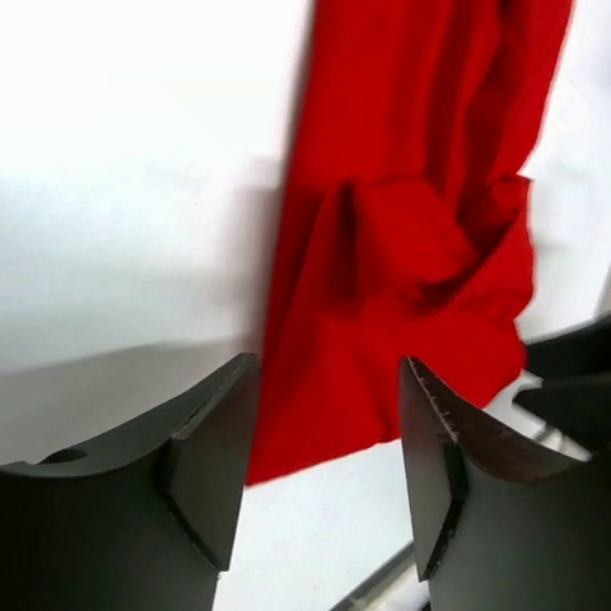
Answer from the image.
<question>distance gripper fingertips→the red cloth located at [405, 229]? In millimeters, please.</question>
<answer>about 79 millimeters</answer>
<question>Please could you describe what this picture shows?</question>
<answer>A rumpled red cloth lies on a white surface, with two dark gripper fingers in the foreground and another black object partly visible at the right edge.</answer>
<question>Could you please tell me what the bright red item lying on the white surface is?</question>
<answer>It is a piece of red cloth.</answer>
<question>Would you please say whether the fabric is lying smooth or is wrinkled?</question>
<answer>The fabric is wrinkled, with some bunched-up folds.</answer>
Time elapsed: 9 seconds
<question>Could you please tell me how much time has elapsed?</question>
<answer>9 seconds have elapsed.</answer>
